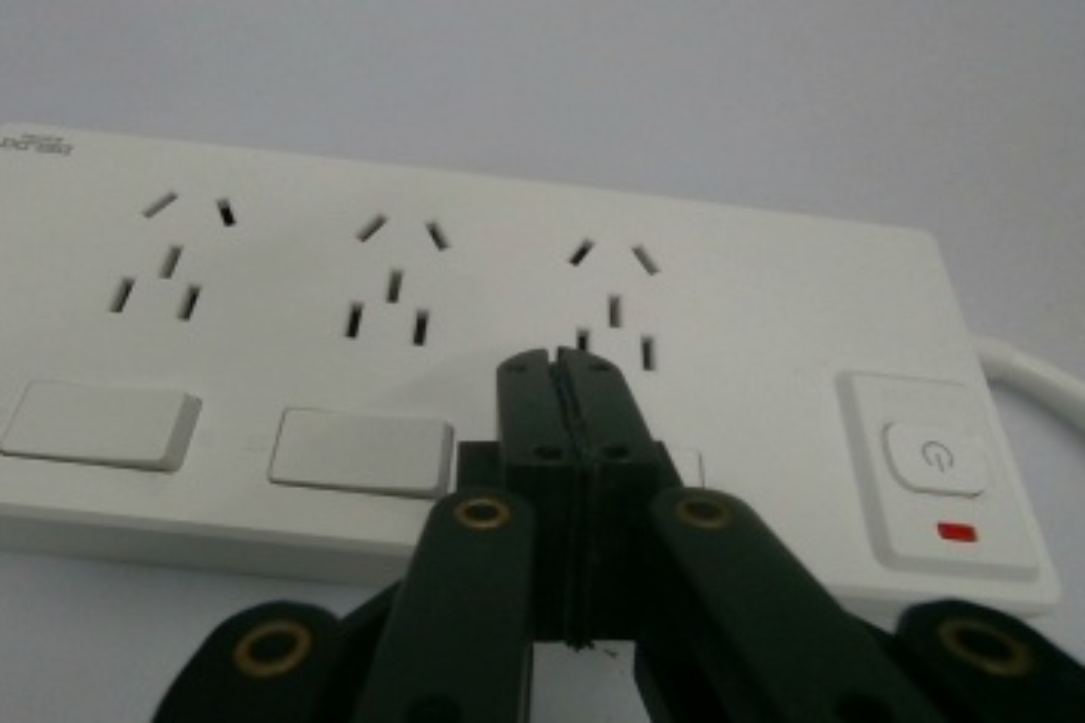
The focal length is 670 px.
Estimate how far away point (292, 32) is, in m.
0.206
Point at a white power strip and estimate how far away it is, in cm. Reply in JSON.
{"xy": [185, 341], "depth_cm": 12.0}
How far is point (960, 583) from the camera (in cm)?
11.0
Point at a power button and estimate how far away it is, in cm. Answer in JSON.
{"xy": [936, 454], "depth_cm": 11.8}
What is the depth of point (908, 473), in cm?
11.6
